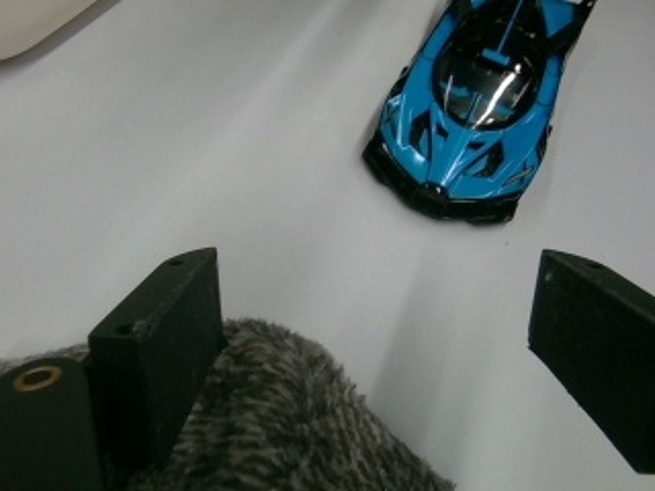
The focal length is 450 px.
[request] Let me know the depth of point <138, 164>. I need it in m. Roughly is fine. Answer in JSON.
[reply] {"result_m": 0.18}
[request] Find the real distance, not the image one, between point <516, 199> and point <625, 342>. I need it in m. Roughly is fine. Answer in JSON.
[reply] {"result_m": 0.11}
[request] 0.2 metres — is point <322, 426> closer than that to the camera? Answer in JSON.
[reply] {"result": true}
